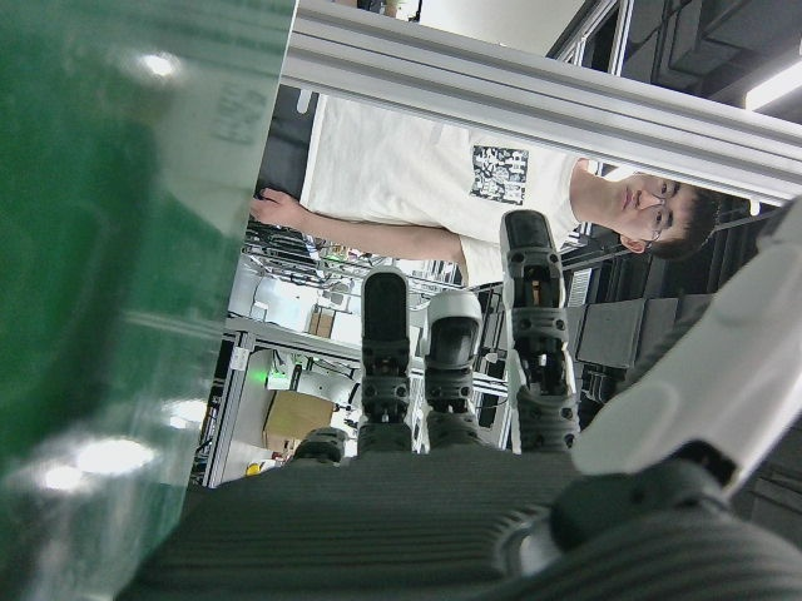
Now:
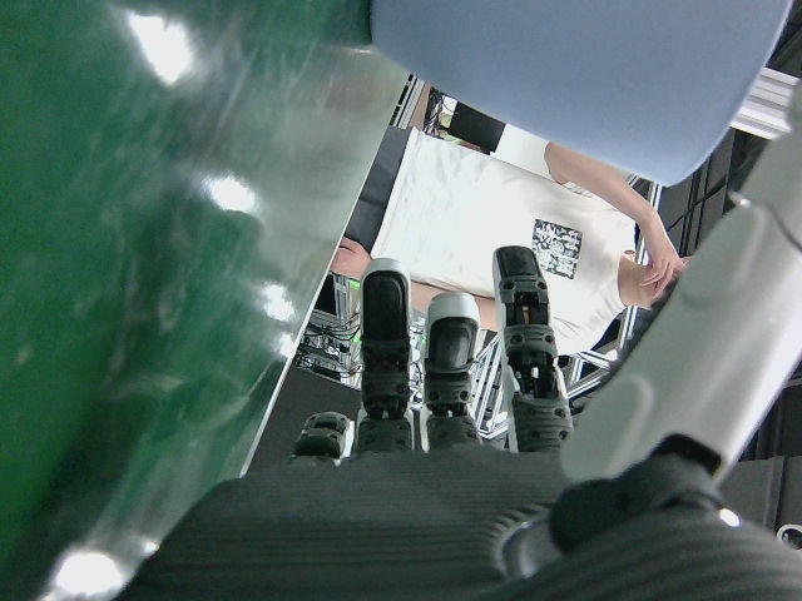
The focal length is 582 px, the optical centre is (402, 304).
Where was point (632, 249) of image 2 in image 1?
[584, 158]
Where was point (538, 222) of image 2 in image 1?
[476, 148]
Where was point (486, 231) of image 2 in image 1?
[424, 163]
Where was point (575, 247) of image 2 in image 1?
[521, 169]
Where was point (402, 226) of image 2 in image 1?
[330, 167]
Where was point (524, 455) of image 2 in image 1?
on the gripper
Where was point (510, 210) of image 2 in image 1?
[448, 137]
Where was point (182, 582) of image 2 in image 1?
on the gripper
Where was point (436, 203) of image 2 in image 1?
[365, 138]
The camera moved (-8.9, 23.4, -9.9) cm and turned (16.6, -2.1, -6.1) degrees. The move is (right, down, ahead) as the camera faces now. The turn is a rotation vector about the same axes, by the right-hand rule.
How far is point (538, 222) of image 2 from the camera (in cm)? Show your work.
In image 1: (476, 148)
Lens distortion: small
Corrected for the turn = (476, 148) rotated by (-16.6, 2.1, 6.1) degrees = (502, 329)
Disparity in y = 329 - 222 = 107 px
Pixels from centre = 329 - 304 = 25 px
Depth = (focal length * move down - pixels from centre * move ahead) / disparity = (582 * 23.4 - 25 * (-9.9)) / 107 = (13618.8 - (-247.5)) / 107 = 13866.3 / 107 = 129.6 cm
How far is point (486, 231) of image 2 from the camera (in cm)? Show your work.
In image 1: (424, 163)
Lens distortion: small
Corrected for the turn = (424, 163) rotated by (-16.6, 2.1, 6.1) degrees = (450, 338)
Disparity in y = 338 - 231 = 107 px
Pixels from centre = 338 - 304 = 34 px
Depth = (focal length * move down - pixels from centre * move ahead) / disparity = (582 * 23.4 - 34 * (-9.9)) / 107 = (13618.8 - (-336.6)) / 107 = 13955.4 / 107 = 130.4 cm
